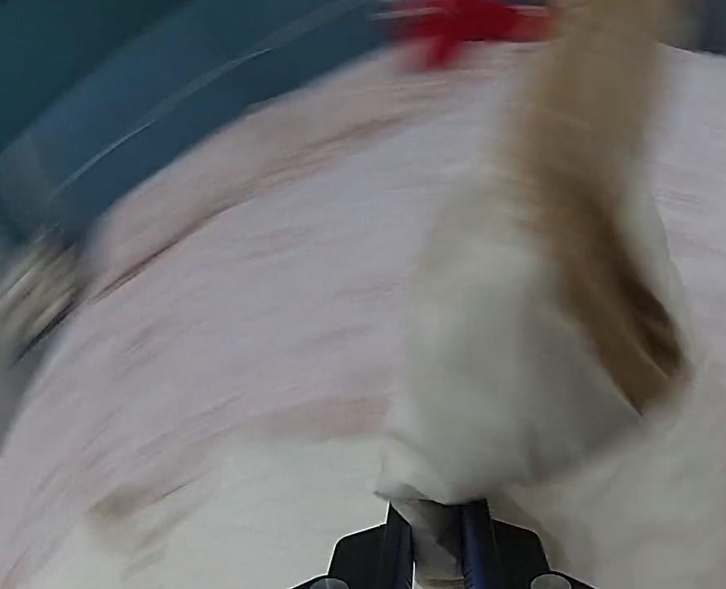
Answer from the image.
How far off is the spot at (201,26) from the spot at (514,379)? -> ~1.694 metres
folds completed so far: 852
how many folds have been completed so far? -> 852 folds have been completed so far.
Of the spot at (201,26) and the spot at (514,379), which is a longer way from the camera? -> the spot at (201,26)
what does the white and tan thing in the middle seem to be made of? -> soft fabric
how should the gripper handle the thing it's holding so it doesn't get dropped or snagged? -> keep a firm pinch on it and move it slowly so it doesn't slip or catch on anything.
What's the camera depth reading for the spot at pixel (698,458)? -> ~0.237 metres
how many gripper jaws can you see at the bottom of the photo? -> two jaws
whether the spot at pixel (59,62) is farther from the viewer than the spot at pixel (367,581)
Return a boolean. -> true
